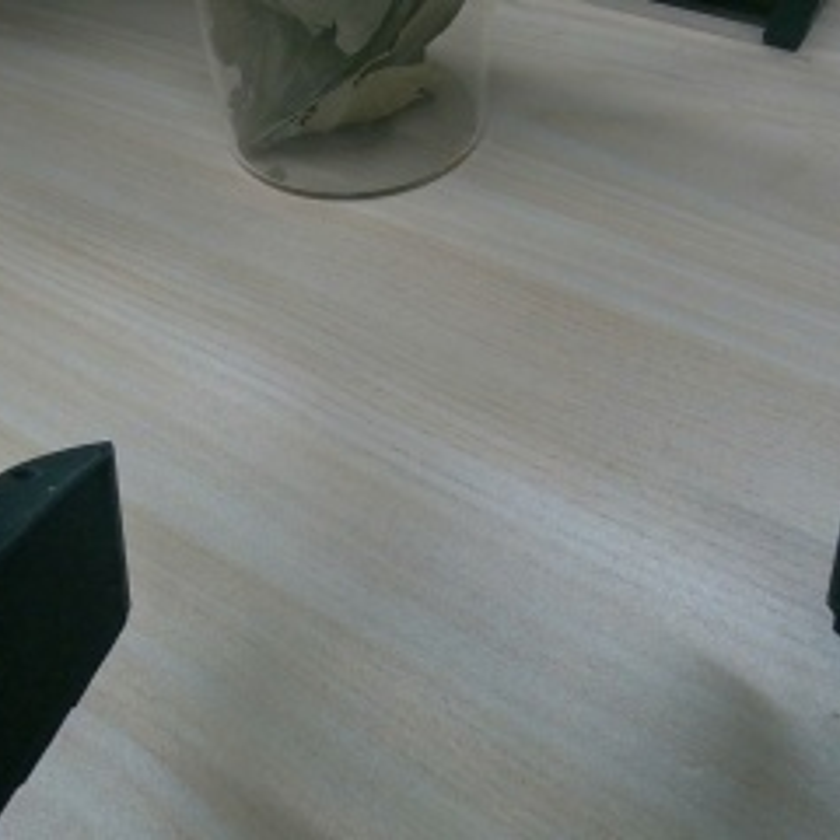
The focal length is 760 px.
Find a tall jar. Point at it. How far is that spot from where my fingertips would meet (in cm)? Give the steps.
Where the fingertips would meet: at (468, 463), depth ≈ 11.2 cm
Tall jar: at (351, 78), depth ≈ 15.7 cm
Forward = object depth − fingertip depth = 15.7 − 11.2 = 4.5 cm
Right of the fingertips ≈ -2.1 cm
Down from the fingertips ≈ -7.7 cm
Total distance = √(forward² + right² + down²) = √(4.5² + (-2.1)² + (-7.7)²) = 9.2 cm
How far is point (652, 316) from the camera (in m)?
0.151
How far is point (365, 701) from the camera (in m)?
0.109
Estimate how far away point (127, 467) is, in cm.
13.5
